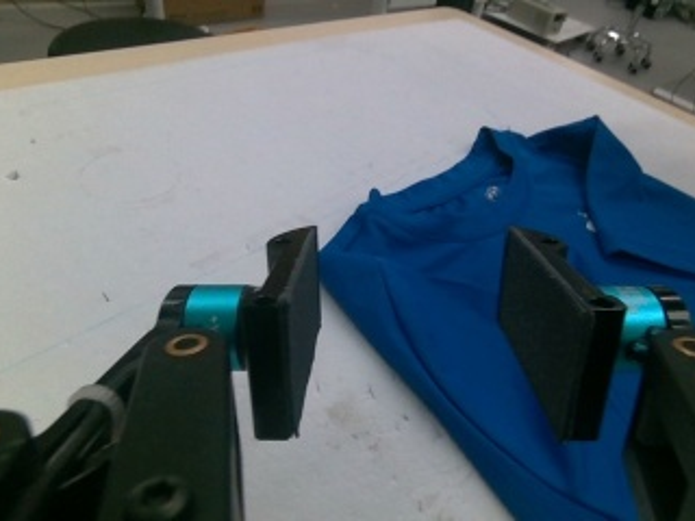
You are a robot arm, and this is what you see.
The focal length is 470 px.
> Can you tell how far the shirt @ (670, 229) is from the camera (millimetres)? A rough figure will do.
Approx. 300mm.
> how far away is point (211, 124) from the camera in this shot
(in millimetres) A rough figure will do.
Approx. 312mm.
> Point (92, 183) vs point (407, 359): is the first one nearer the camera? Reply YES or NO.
NO.
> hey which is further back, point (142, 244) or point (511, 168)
Point (511, 168).
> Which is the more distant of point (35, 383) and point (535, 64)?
Point (535, 64).
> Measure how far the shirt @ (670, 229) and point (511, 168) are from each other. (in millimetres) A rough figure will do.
Approx. 111mm.
